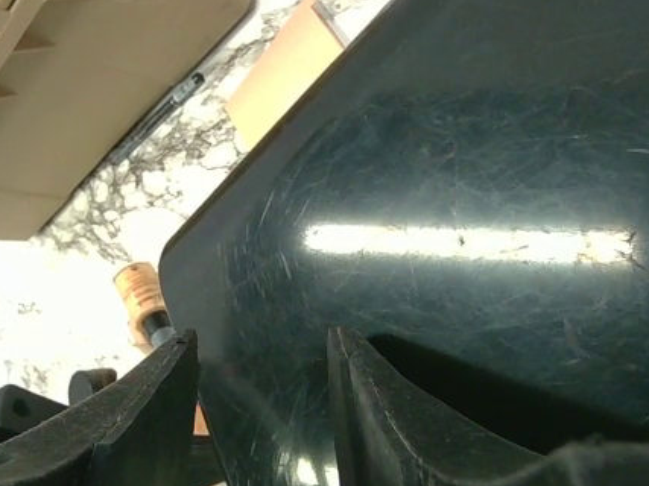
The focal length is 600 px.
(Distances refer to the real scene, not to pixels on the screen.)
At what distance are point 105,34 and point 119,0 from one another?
33 mm

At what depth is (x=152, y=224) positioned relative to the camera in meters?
0.530

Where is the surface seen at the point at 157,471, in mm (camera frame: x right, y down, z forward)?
(-30, 41, 103)

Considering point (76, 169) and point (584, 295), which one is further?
point (76, 169)

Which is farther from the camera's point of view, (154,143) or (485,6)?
(154,143)

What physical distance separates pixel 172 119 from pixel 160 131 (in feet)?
0.064

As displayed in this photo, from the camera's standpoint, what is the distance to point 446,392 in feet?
0.441

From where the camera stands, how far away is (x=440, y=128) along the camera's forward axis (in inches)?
5.62

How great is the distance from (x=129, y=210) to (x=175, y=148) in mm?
84

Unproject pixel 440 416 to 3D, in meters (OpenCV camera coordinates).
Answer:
(0.017, 0.026, 0.089)

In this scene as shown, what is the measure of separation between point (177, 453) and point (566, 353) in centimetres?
8.1

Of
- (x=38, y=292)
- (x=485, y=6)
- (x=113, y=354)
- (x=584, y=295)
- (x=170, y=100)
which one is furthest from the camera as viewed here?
(x=38, y=292)

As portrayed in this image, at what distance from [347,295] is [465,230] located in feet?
0.119

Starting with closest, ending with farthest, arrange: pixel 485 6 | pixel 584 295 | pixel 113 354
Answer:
pixel 584 295 < pixel 485 6 < pixel 113 354

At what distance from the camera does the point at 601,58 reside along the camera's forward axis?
12.0 cm

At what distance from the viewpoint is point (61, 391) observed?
613 millimetres

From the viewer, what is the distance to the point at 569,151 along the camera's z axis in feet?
0.401

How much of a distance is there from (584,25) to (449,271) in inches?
2.25

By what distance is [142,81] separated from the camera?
490 millimetres

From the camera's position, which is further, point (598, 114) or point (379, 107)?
point (379, 107)

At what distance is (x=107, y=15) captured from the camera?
411mm

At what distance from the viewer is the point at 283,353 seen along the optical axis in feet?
0.548

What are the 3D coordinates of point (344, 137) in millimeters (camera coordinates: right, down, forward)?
(5, -28, 162)
